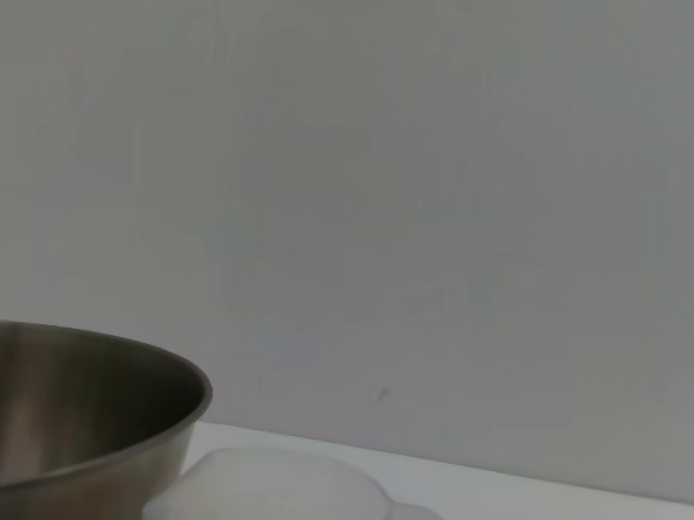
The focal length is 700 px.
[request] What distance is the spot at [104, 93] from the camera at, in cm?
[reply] 49.6 centimetres
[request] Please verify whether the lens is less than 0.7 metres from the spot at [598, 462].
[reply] Yes
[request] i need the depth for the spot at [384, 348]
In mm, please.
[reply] 479 millimetres
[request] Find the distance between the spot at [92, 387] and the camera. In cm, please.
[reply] 34.1 centimetres
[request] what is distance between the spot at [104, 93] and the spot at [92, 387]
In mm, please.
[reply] 240 millimetres
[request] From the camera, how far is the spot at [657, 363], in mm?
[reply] 438 millimetres
